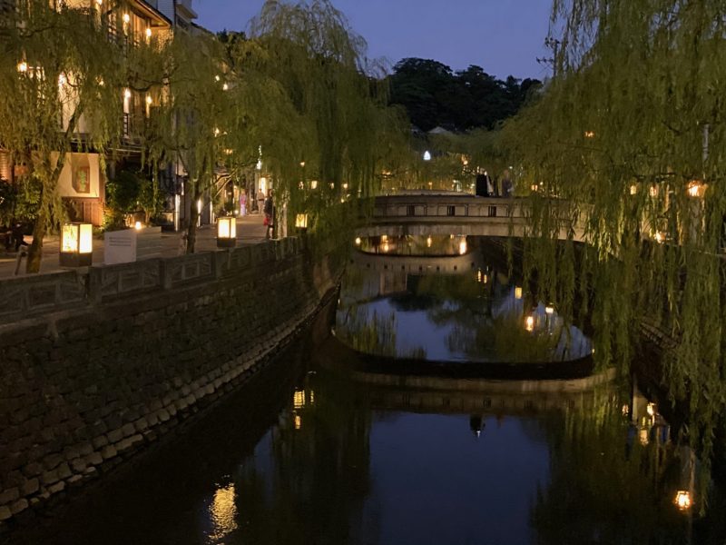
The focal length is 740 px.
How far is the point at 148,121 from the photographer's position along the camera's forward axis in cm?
2331

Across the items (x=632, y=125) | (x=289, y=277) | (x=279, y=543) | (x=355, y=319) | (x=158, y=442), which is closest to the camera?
(x=632, y=125)

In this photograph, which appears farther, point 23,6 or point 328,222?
point 328,222

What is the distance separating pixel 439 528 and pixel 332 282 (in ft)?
81.6

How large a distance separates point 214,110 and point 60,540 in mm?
12492

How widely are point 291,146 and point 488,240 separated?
5297cm

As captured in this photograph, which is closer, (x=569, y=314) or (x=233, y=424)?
(x=569, y=314)

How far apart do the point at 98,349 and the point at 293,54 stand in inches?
582

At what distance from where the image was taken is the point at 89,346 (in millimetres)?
13711

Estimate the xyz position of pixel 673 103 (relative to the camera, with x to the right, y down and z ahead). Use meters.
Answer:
(3.90, -2.12, 9.30)

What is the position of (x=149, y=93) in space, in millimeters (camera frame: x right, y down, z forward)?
(-5979, -5014, 20750)

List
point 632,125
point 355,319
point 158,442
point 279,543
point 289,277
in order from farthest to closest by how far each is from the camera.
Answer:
point 355,319 → point 289,277 → point 158,442 → point 279,543 → point 632,125

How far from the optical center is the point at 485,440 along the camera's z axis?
17.0 meters

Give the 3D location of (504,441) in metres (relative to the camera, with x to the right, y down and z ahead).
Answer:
(3.21, 3.85, 16.89)

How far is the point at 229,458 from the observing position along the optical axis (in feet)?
50.3

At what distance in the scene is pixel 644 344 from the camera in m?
23.2

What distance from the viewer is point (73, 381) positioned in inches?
516

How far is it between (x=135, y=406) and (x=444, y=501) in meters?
6.40

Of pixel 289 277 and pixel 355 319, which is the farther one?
pixel 355 319

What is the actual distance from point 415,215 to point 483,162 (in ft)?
85.7

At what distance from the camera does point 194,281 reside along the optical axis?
18.6 m

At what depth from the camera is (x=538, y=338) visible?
2767 cm

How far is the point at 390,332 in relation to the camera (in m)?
29.2
